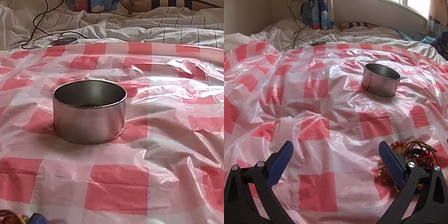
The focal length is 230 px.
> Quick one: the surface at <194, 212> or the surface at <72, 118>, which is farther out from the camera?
The surface at <72, 118>
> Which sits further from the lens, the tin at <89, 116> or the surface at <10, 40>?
The surface at <10, 40>
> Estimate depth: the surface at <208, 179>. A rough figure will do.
20 cm
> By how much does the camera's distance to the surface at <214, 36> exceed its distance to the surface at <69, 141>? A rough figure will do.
36 cm
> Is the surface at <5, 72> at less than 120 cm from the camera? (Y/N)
Y
